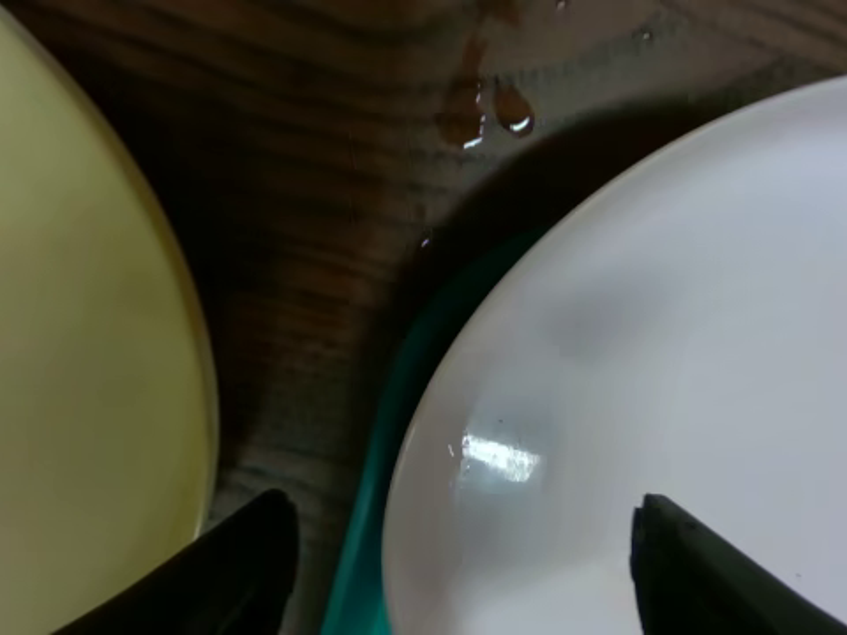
Compute the x-y correction (end-effector frame, no approach) needed to point the gripper at the pale yellow-green plate at [57, 388]. Reply in plain English.
Pointing the fingers straight at the pale yellow-green plate at [57, 388] calls for a shift of 8.7 centimeters left and 0.5 centimeters up.
How much does the wrist need to advance for the fingertips to be even with the white plate at [742, 351]? Reply in plain English.
Along the tool axis, the white plate at [742, 351] sits beyond the tool tip by 5.0 centimeters.
Given the gripper's current pointing direction, how far ahead of the fingertips is the pale yellow-green plate at [57, 388]? Reply in plain English.
The approach depth from the fingertips to the pale yellow-green plate at [57, 388] is about 3.3 centimeters.
Right or left: which way to slide the gripper toward the white plate at [742, 351]? Reply in plain English.
Horizontally, the white plate at [742, 351] is offset from the gripper to the right.
